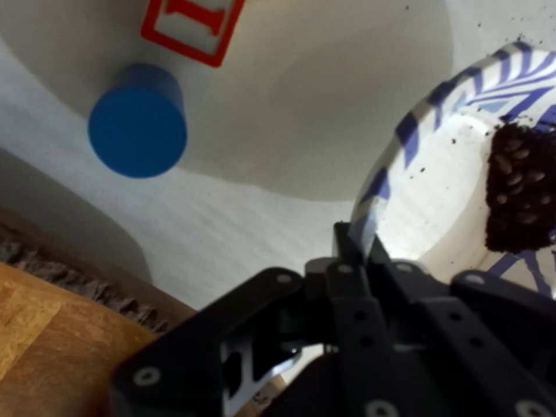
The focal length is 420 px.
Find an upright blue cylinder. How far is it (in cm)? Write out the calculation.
Location: (138, 132)
Edge pixels: (105, 92), (180, 155)
Size in the image = sqrt((180 - 105)^2 + (155 - 92)^2) = 98 px
True size: about 3.0 cm
Distance = focal length * true size / size in the image = 420 * 3.0 / 98 = 12.9 cm
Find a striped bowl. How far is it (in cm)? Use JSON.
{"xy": [437, 179], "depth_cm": 23.3}
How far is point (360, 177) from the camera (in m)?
0.228
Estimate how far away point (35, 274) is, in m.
0.153
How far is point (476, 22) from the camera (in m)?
0.208
